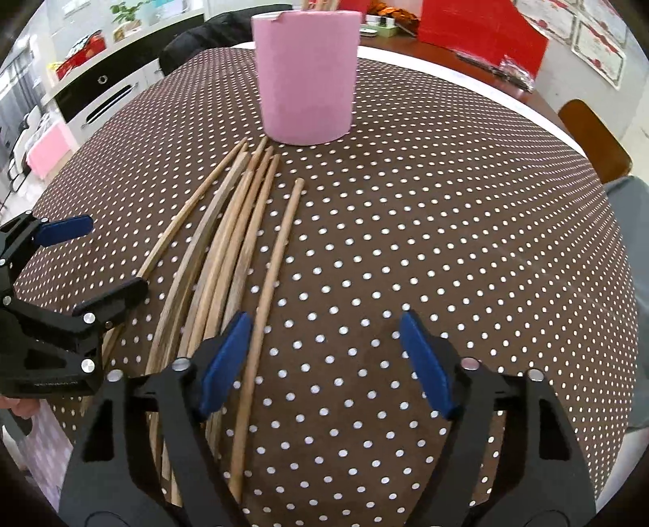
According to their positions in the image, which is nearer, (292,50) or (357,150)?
(292,50)

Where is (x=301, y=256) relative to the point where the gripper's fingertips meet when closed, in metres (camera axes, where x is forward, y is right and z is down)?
(0.010, -0.015, -0.033)

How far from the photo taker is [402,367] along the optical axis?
0.108 metres

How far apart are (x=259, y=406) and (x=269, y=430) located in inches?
0.50

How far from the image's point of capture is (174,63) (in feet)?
1.344

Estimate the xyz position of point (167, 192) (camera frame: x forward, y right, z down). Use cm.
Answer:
(16.6, -12.5, -4.5)

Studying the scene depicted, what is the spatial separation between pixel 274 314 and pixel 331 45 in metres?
0.168

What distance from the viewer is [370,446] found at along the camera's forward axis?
88 mm

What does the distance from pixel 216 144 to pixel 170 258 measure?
0.379 feet

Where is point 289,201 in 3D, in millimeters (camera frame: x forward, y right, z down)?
(160, -24, -31)

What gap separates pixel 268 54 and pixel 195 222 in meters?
0.126

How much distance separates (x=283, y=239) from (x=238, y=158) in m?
0.087

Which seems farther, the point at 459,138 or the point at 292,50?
the point at 459,138

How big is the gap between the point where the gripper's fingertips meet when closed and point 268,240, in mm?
57

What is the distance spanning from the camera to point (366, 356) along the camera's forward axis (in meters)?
0.112

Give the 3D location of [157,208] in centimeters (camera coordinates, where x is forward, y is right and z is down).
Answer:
(15.9, -12.8, -3.2)

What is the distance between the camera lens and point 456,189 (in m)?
0.168

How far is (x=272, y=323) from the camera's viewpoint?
0.120m

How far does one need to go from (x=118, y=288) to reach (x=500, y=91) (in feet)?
2.048

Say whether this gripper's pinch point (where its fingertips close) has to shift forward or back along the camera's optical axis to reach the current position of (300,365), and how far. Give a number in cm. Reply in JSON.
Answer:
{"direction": "back", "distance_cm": 2.0}

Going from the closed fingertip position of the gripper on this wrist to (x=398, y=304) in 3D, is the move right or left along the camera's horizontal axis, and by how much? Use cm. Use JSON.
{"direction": "right", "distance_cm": 3.7}

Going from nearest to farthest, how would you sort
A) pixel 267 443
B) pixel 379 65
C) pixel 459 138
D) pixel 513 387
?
pixel 513 387 < pixel 267 443 < pixel 459 138 < pixel 379 65

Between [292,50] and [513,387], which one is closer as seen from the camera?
[513,387]

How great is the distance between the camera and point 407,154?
0.187 metres

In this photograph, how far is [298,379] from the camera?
106 millimetres

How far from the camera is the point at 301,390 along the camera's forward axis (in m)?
0.103

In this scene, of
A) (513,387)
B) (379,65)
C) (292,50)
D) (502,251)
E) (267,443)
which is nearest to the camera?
(513,387)
